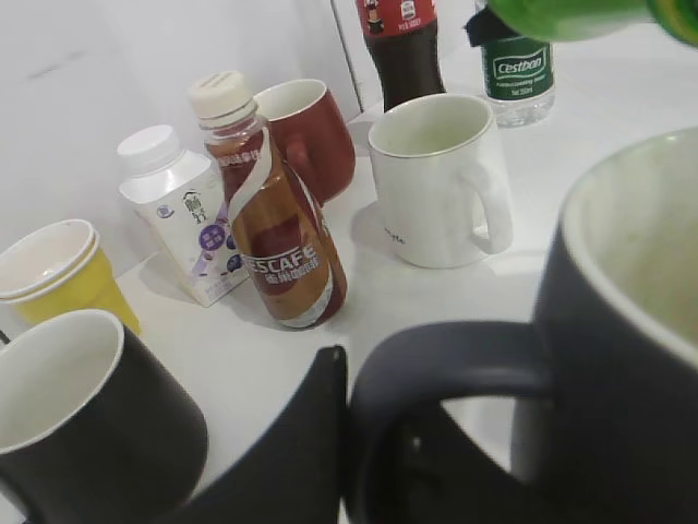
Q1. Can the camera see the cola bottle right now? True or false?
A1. True

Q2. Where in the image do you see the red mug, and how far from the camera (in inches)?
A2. 310,135, 17 inches

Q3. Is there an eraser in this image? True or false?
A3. False

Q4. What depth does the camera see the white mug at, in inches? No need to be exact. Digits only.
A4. 13

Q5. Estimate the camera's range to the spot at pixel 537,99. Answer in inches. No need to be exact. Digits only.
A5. 19

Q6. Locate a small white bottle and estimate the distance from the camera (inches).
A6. 181,219, 14 inches

